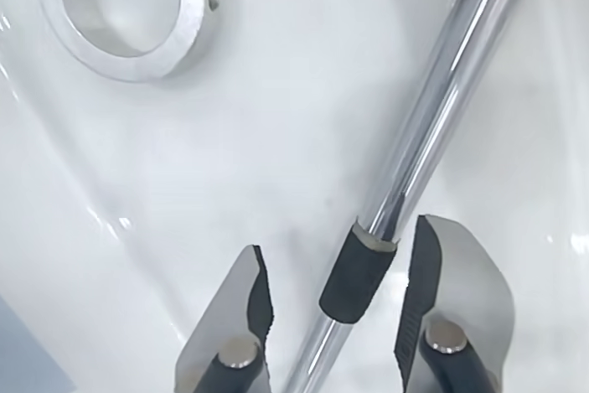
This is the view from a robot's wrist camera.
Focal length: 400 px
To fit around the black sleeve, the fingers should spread 1.9 cm.
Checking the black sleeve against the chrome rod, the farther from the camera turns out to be the black sleeve.
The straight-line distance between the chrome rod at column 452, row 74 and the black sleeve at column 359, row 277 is 7.8 cm.
